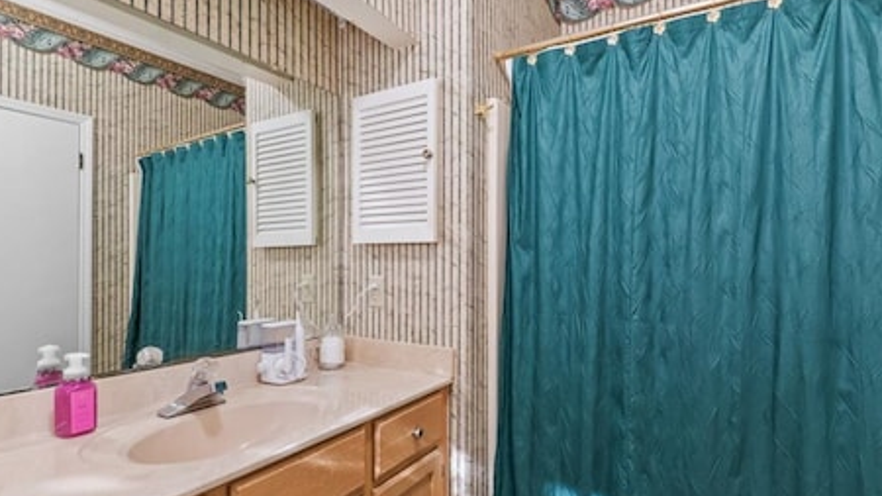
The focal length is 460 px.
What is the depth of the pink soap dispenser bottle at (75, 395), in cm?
100.5
